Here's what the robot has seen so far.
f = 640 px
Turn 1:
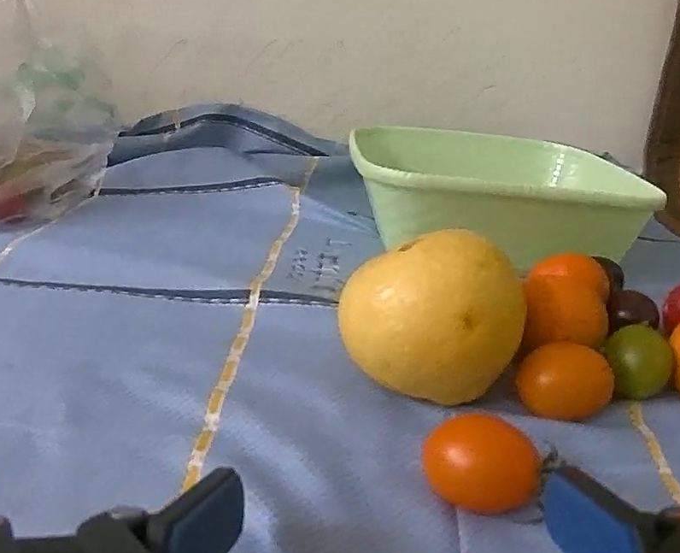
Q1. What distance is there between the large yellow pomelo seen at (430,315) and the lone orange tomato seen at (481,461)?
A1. Straight line: 0.049 m.

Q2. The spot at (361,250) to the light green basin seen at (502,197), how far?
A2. Close to 0.084 m.

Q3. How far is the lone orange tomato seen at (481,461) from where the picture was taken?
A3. Roughly 0.165 m from the viewpoint.

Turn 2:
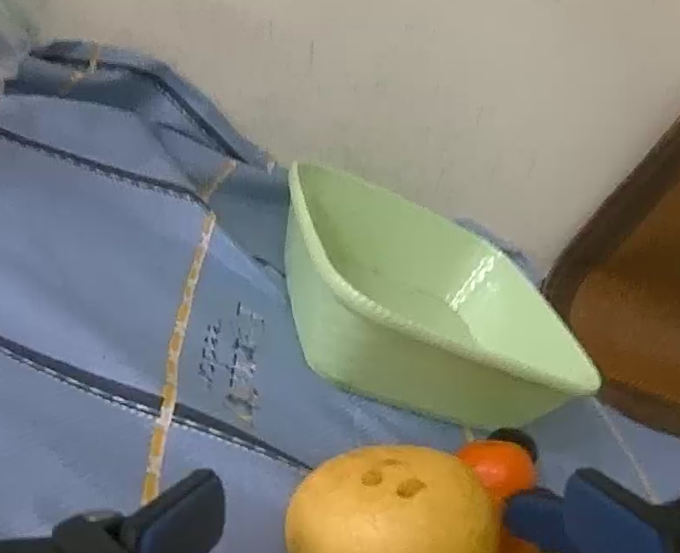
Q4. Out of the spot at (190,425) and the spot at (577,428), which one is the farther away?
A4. My answer is the spot at (577,428).

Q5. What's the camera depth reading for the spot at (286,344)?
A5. Depth: 0.295 m.

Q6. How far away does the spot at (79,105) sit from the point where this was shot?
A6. The camera is 0.353 m from the spot at (79,105).

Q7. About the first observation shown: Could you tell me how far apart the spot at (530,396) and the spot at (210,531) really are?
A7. Close to 0.130 m.

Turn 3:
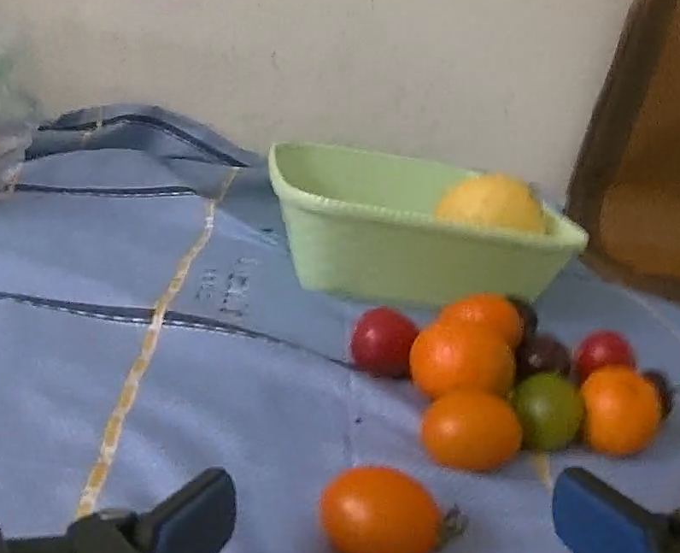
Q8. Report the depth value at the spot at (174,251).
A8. That's 0.340 m.

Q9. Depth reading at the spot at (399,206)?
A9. That's 0.454 m.

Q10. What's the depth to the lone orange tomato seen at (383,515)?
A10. That's 0.160 m.

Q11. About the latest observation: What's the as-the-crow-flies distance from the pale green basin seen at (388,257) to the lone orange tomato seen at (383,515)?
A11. Straight line: 0.165 m.

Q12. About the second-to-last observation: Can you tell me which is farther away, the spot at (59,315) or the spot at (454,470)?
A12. That would be the spot at (59,315).

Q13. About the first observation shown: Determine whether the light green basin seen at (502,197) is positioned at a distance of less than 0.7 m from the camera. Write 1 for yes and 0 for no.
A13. 1

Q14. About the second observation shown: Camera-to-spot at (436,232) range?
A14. 0.423 m from the camera.

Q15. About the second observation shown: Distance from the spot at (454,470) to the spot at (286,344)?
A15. ~0.132 m

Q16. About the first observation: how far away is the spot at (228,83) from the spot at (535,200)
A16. Straight line: 0.291 m.

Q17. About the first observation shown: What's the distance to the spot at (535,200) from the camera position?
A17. Close to 0.299 m.

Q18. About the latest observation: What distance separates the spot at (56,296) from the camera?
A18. That's 0.271 m.

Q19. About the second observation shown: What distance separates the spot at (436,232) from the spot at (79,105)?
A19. roughly 0.244 m

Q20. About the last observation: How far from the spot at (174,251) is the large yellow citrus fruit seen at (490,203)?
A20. About 0.175 m.

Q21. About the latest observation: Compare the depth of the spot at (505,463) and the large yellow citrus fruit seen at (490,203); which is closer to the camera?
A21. The nearer one is the spot at (505,463).

